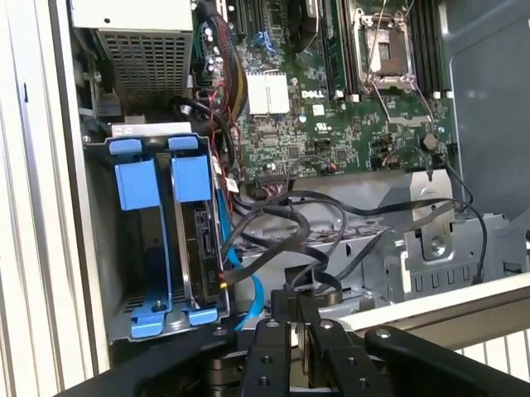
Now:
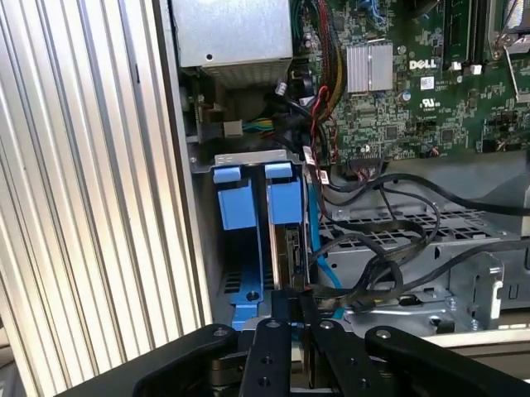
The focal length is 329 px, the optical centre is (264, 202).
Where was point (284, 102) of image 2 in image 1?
[188, 103]
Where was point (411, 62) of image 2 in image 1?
[303, 92]
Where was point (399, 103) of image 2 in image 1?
[297, 126]
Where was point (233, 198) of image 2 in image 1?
[132, 173]
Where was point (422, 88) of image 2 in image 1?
[315, 114]
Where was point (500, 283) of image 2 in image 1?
[406, 254]
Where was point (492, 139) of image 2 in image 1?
[377, 157]
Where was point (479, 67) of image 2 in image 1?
[356, 96]
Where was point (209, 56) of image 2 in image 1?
[106, 20]
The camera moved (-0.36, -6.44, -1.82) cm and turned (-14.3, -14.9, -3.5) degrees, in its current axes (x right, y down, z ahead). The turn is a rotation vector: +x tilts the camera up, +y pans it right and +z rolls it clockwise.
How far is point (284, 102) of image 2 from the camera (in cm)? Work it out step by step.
Match in image 1: (188, 103)
Lens distortion: small
Corrected for the turn = (188, 103) rotated by (14.3, 14.9, 3.5) degrees = (281, 5)
Disparity in y = 5 - 102 = -97 px
Pixels from centre = 5 - 202 = -197 px
Depth = (focal length * move down - pixels from centre * move ahead) / disparity = (329 * (-6.44) - (-197) * (-1.82)) / (-97) = (-2118.76 - 358.54) / (-97) = -2477.3 / (-97) = 25.5 cm
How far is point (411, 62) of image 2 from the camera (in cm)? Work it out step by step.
Match in image 1: (303, 92)
Lens distortion: small
Corrected for the turn = (303, 92) rotated by (14.3, 14.9, 3.5) degrees = (418, -18)
Disparity in y = -18 - 62 = -80 px
Pixels from centre = -18 - 202 = -220 px
Depth = (focal length * move down - pixels from centre * move ahead) / disparity = (329 * (-6.44) - (-220) * (-1.82)) / (-80) = (-2118.76 - 400.4) / (-80) = -2519.16 / (-80) = 31.5 cm
